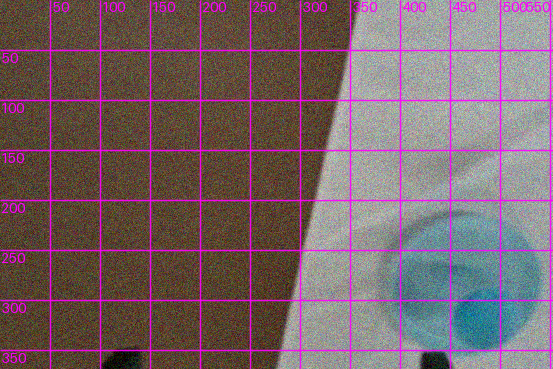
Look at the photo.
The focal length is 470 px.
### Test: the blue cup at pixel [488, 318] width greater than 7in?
Nope

